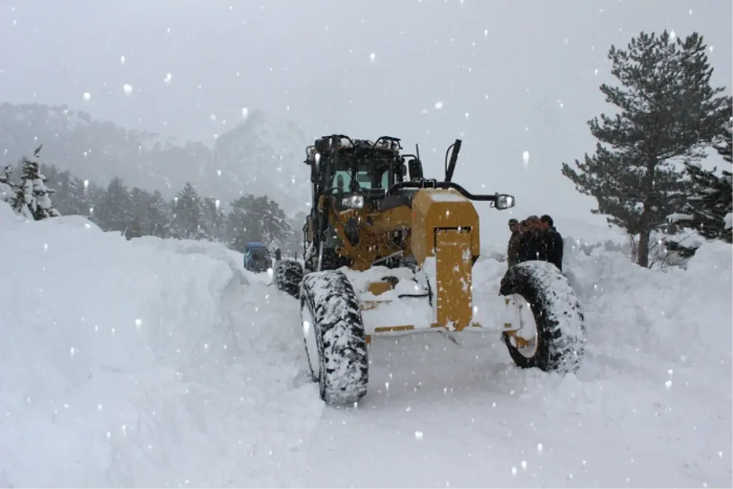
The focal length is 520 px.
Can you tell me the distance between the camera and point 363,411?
14.9 feet

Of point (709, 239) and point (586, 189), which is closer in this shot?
point (709, 239)

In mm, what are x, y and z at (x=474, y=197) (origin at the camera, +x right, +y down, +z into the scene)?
(1083, -476, 5199)

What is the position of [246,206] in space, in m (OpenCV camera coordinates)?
(-15.11, -4.73, 65.12)

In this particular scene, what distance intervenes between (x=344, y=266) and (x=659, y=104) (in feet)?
42.7

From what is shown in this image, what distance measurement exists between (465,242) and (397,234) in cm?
297

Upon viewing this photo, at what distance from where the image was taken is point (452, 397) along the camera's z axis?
4.89 m

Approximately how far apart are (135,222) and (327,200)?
48.6 metres

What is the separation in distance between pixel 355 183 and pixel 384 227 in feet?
7.62

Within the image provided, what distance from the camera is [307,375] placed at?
532 cm

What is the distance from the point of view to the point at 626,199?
15930mm

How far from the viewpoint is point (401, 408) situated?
4.61m

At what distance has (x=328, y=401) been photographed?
177 inches

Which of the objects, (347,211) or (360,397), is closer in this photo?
(360,397)

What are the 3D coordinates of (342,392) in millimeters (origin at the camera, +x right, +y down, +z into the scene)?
(-204, 1251, 4371)

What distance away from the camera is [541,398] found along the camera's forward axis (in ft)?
15.2

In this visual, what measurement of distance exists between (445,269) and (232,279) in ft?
13.9

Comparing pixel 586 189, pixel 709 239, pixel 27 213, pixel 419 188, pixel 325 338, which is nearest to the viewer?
pixel 325 338

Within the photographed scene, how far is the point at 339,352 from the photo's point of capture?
4355mm

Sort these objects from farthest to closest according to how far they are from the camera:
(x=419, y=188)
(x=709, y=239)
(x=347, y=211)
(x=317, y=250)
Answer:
1. (x=709, y=239)
2. (x=317, y=250)
3. (x=347, y=211)
4. (x=419, y=188)

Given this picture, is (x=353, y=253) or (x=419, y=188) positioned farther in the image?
(x=353, y=253)

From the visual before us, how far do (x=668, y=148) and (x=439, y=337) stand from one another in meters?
12.4

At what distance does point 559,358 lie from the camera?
15.6ft
